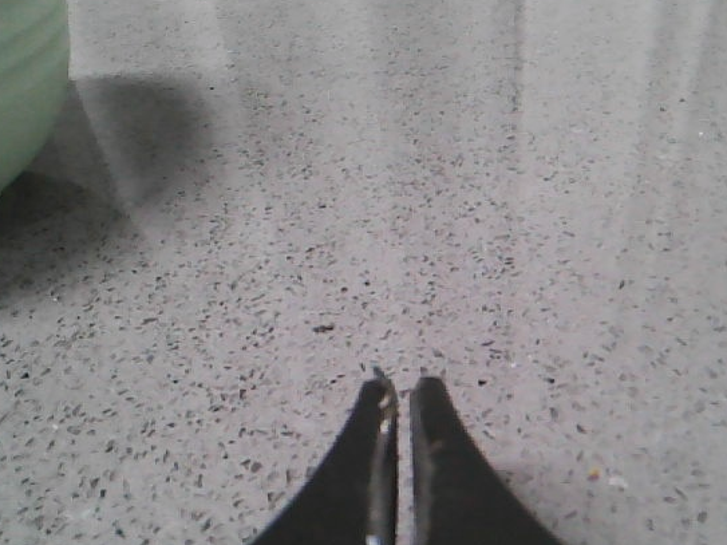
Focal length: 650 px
Operator: Roughly how much farther back than the surface at (576, 236) is the surface at (439, 174)?
Robot: My estimate is 0.039 m.
Operator: Judging from the image, how far is the surface at (576, 402) from the surface at (355, 387)?
Robot: roughly 0.058 m
Operator: Tell me the distance from the viewpoint to the surface at (576, 402).
Robot: 0.166 m or so.
Operator: Distance of the surface at (355, 387) from the lens?
Robot: Maybe 0.178 m.
